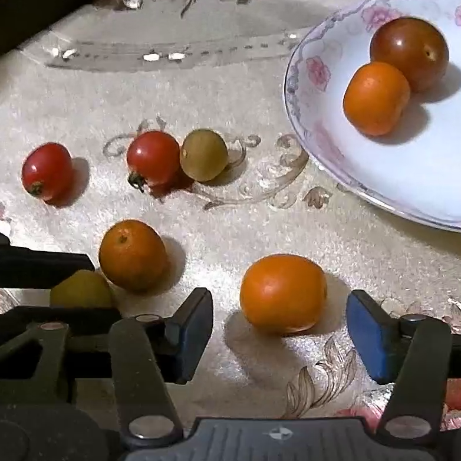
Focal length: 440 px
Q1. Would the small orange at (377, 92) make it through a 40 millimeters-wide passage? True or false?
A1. true

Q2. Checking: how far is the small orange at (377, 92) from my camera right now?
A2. 193 millimeters

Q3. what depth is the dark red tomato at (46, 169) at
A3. 213 millimeters

